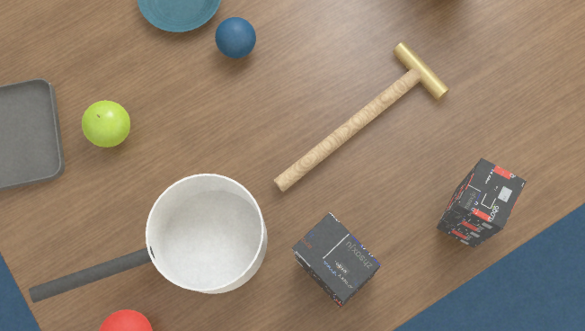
Measure the straight-line distance from the spot at pixel x=514, y=329 to the pot located at x=190, y=240. [centimeters]
Roughly 118.1 centimetres in a straight line.
What's the difference between how far the spot at pixel x=514, y=329 is and how far the pot located at x=190, y=240 is from the camera? [centimeters]
About 82.3 centimetres.
Estimate how far from the lens the ball located at x=235, y=37 is. [centimeters]
The ball located at x=235, y=37 sits about 112.5 centimetres away.
Judging by depth only, is the hammer located at x=367, y=113 nearer to the viewer than the box located at x=481, y=203? Return a boolean.
false
Looking at this photo, is the spot at pixel x=574, y=119 farther from the camera than the spot at pixel x=321, y=277? Return a boolean.
true
the depth at the spot at pixel x=434, y=182? [centimeters]
Roughly 111.7 centimetres.
I'd like to know the distance between the spot at pixel x=583, y=283 and the ball located at x=235, y=37. [centimeters]
It comes to 134.2 centimetres.
What distance is there between the hammer located at x=367, y=113 and the box located at x=481, y=203? [centimeters]
That's roughly 27.8 centimetres.
